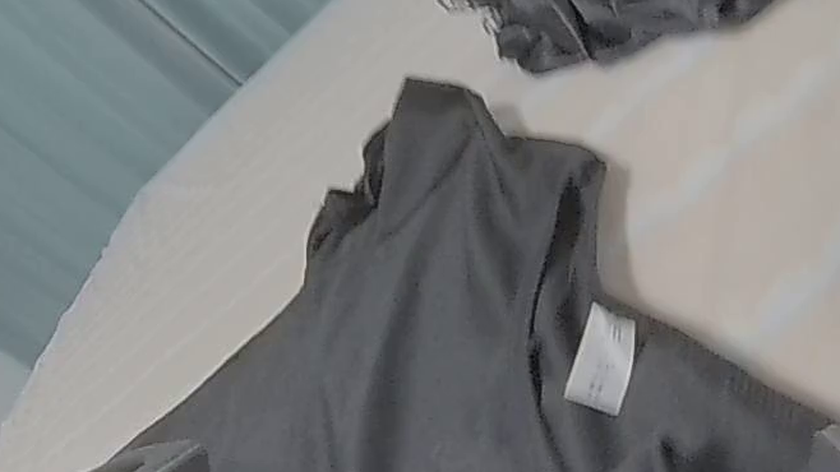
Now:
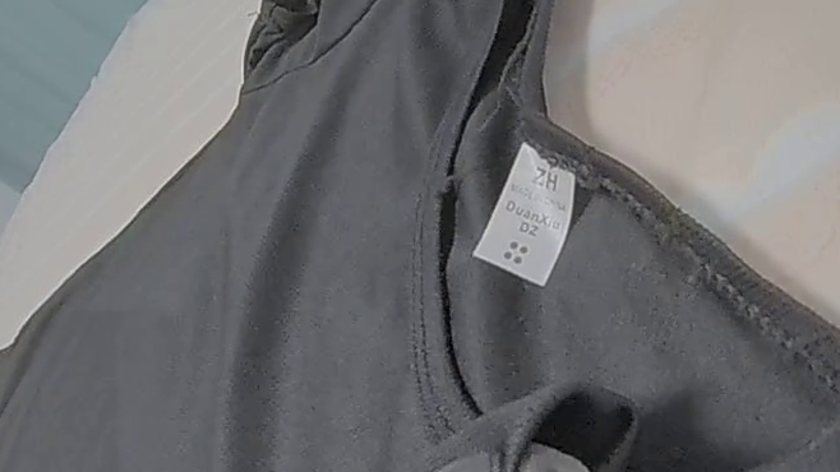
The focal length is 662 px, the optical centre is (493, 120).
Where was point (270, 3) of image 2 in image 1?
[333, 196]
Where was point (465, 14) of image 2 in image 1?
[520, 208]
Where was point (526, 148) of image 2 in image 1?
[595, 311]
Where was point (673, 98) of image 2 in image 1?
[696, 268]
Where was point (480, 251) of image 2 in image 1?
[568, 393]
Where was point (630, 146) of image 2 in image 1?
[668, 303]
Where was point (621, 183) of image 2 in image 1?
[668, 330]
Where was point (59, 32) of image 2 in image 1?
[65, 202]
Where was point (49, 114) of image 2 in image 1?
[50, 282]
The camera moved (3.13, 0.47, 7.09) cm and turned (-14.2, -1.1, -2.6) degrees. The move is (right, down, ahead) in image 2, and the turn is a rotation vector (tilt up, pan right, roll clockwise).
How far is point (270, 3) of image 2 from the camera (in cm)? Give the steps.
Same point in image 1: (333, 196)
Lens distortion: too large to triangulate
Depth by eye ≈ 36.7 cm
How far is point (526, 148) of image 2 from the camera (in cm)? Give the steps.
Same point in image 1: (595, 311)
Lens distortion: small
Without the rotation = (595, 311) rotated by (14.2, 1.1, 2.6) degrees = (599, 147)
Parallax in x = 599 - 526 = 73 px
Pixels from centre = 599 - 493 = 106 px
Depth = (focal length × move right - pixels from centre × move ahead) / parallax = (662 × 3.13 - 106 × 7.09) / 73 = (2072.06 - 751.54) / 73 = 1320.52 / 73 = 18.1 cm
